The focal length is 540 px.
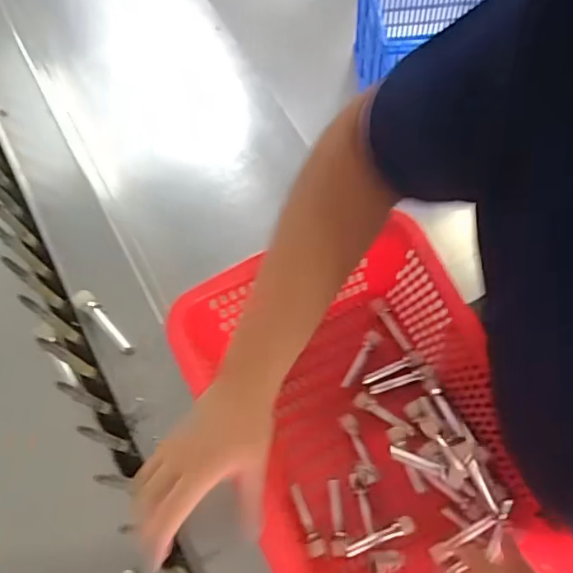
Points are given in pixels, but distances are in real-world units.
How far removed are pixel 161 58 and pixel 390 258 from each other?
24.45 inches

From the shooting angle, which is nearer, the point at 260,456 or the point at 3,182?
the point at 260,456

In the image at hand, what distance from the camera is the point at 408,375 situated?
30.39 inches

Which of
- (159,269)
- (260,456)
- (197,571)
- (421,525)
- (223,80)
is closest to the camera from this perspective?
(260,456)

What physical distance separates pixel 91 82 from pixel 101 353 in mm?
613

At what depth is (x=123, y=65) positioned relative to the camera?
108.1cm

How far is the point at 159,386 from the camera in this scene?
67.0cm

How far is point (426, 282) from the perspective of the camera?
0.693 m

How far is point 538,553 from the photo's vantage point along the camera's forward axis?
24.72 inches

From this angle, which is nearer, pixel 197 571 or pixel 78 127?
pixel 197 571

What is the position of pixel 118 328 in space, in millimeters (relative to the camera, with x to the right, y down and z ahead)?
(-204, 52, 681)

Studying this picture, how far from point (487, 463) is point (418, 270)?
0.905 ft

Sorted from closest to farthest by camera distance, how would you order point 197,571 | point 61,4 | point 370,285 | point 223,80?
1. point 197,571
2. point 370,285
3. point 223,80
4. point 61,4

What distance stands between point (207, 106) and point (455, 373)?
64.6 cm

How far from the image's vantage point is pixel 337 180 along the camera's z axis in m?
0.464

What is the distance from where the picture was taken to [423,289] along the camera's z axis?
0.712 meters

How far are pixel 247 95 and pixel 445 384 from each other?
2.004ft

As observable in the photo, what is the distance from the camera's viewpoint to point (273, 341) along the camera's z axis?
1.541ft

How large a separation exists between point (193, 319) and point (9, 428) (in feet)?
0.929

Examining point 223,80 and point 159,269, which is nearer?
point 159,269

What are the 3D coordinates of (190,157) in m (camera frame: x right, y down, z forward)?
(-0.164, -0.222, 0.966)

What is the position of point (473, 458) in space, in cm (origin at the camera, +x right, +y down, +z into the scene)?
(24.5, 22.5, 67.5)

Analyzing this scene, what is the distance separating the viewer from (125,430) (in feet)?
2.077
